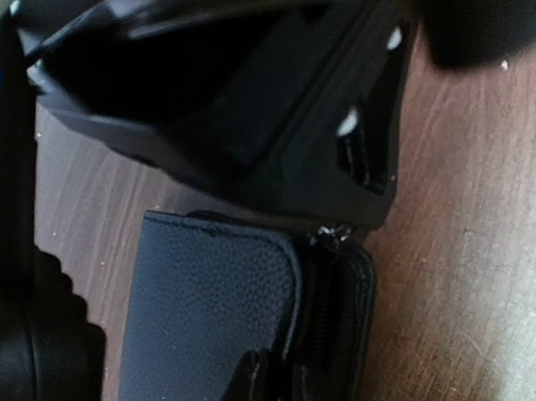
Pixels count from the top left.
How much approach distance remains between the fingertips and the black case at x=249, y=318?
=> 1.0 cm.
